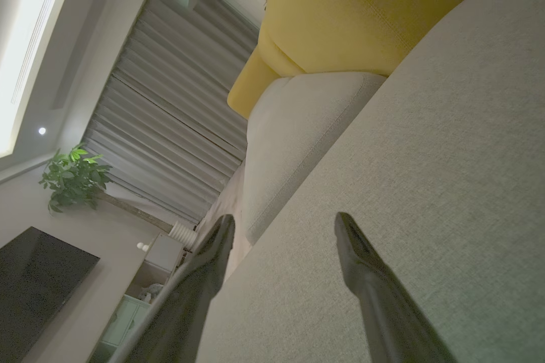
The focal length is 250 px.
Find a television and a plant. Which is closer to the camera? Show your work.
Television: at (13, 287), depth ≈ 192.2 cm
Plant: at (74, 176), depth ≈ 277.6 cm
Depths: 192.2 < 277.6
Closer to the camera: television
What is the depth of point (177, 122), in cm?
348.5
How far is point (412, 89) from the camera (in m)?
0.30
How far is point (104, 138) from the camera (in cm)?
349.1
